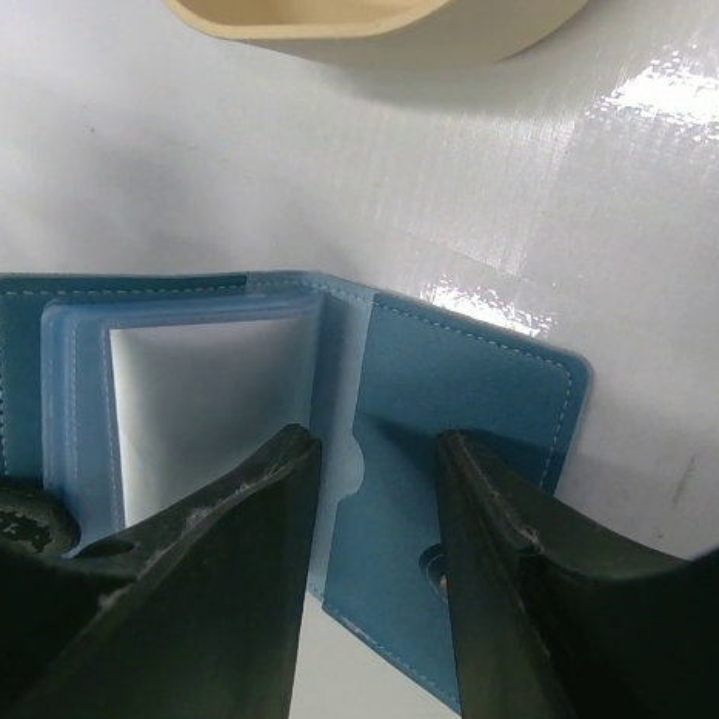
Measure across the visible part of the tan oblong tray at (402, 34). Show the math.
True size ≈ 6.5 cm
Opposite edges: (208, 33), (547, 33)
Size in the image = 547 - 208 = 339 px
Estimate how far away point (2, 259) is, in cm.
25.6
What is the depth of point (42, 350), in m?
0.12
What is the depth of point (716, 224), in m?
0.12
